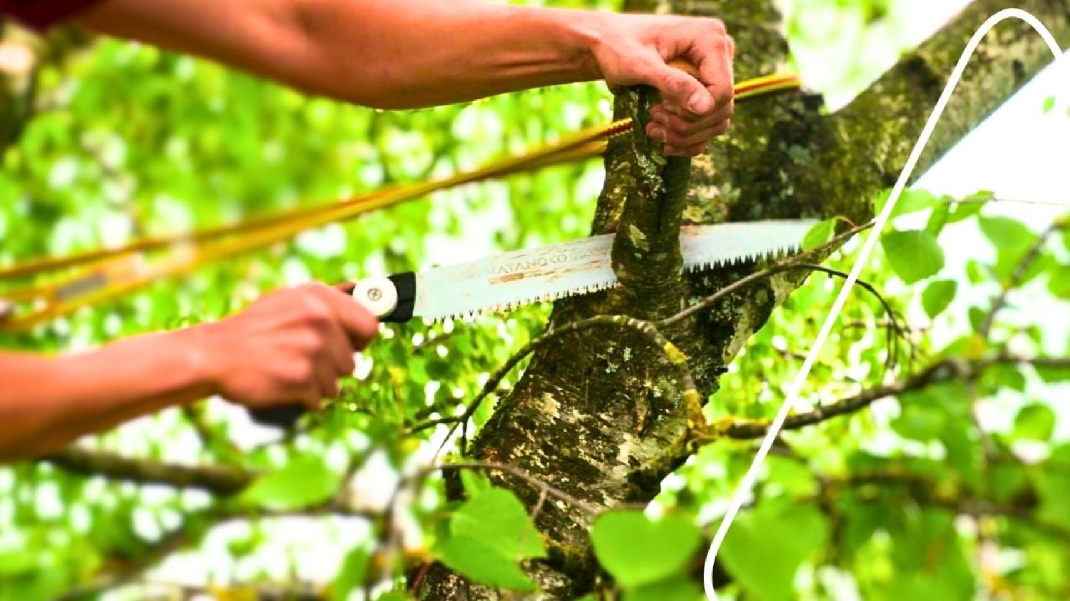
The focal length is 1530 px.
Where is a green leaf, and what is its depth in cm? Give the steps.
Pixel: (642, 546)
Edges: (591, 541), (698, 547)
Size in pixels = √((698 − 591)² + (547 − 541)²) = 107 px
Physical size ≈ 6.0 cm
Depth = focal length × physical size / size in pixels = 1530 × 6.0 / 107 = 85.8 cm
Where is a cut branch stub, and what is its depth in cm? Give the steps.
Pixel: (648, 213)
Edges: (641, 87), (654, 318)
Size in pixels = √((654 − 641)² + (318 − 87)²) = 231 px
Physical size ≈ 19.9 cm
Depth = focal length × physical size / size in pixels = 1530 × 19.9 / 231 = 131.8 cm
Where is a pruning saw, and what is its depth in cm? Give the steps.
Pixel: (548, 279)
Edges: (253, 412), (813, 219)
Size in pixels = √((813 − 253)² + (412 − 219)²) = 592 px
Physical size ≈ 55.3 cm
Depth = focal length × physical size / size in pixels = 1530 × 55.3 / 592 = 142.9 cm
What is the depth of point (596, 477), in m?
1.356
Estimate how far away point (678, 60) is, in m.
1.295
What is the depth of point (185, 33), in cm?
119.6
